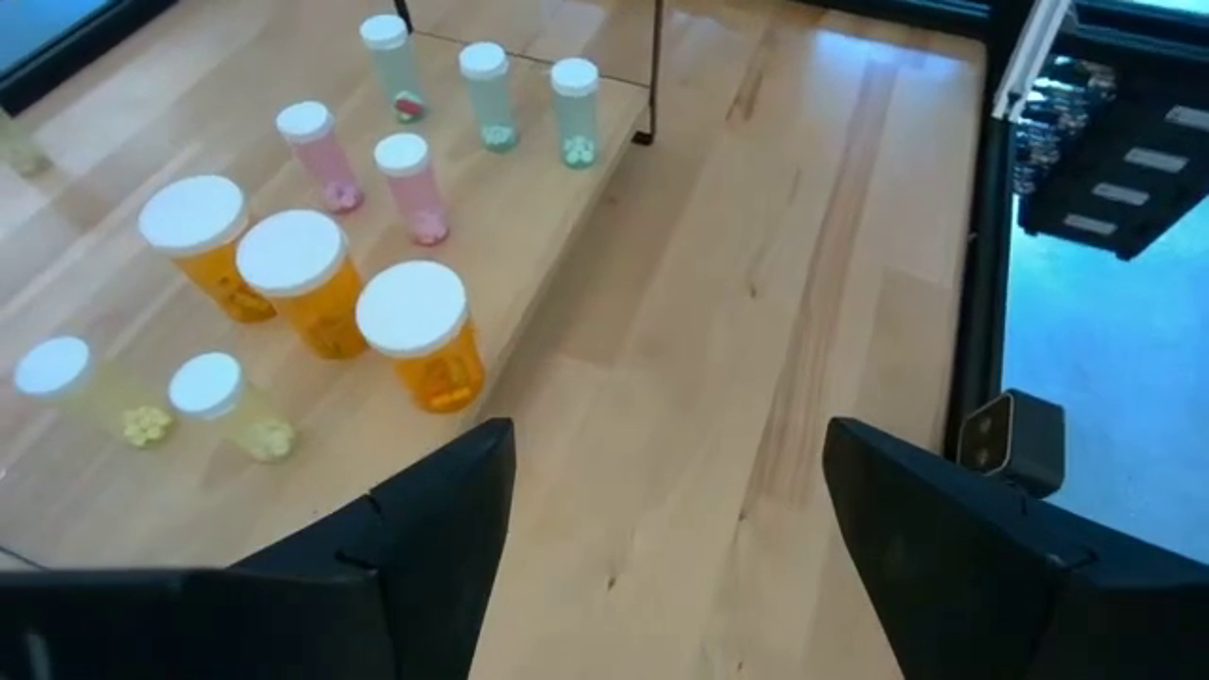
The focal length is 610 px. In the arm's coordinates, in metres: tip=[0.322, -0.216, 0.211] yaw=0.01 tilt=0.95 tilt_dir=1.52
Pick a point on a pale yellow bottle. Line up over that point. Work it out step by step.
Pale yellow bottle: pixel (61, 376)
Where the gripper would land: (597, 645)
Gap right in the picture ≈ -0.220 m
Gap up in the picture ≈ 0.081 m
Picture right, in the arm's axes = (cos(yaw), sin(yaw)) = (cos(0.01), sin(0.01)) = (1.000, 0.010)
Picture up, in the arm's axes = (-sin(yaw), cos(yaw)) = (-0.010, 1.000)
Move = gap right × picture right + gap up × picture up = -0.220 × (1.000, 0.010) + 0.081 × (-0.010, 1.000) = (-0.221, 0.079) m
Target = tip + move = (0.322, -0.216) + (-0.221, 0.079) = (0.101, -0.137) m
Distance to move = √((-0.221)² + 0.079²) = 0.235 m
Lined up already (within 0.02 m)? 0.235 ≥ 0.02, so no
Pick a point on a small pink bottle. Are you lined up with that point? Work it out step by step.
Small pink bottle: pixel (401, 152)
Where the gripper would land: (597, 645)
Gap right in the picture ≈ -0.108 m
Gap up in the picture ≈ 0.211 m
Picture right, in the arm's axes = (cos(yaw), sin(yaw)) = (cos(0.01), sin(0.01)) = (1.000, 0.010)
Picture up, in the arm's axes = (-sin(yaw), cos(yaw)) = (-0.010, 1.000)
Move = gap right × picture right + gap up × picture up = -0.108 × (1.000, 0.010) + 0.211 × (-0.010, 1.000) = (-0.110, 0.210) m
Target = tip + move = (0.322, -0.216) + (-0.110, 0.210) = (0.212, -0.006) m
Distance to move = √((-0.110)² + 0.210²) = 0.237 m
Lined up (within 0.02 m)? 0.237 ≥ 0.02, so no
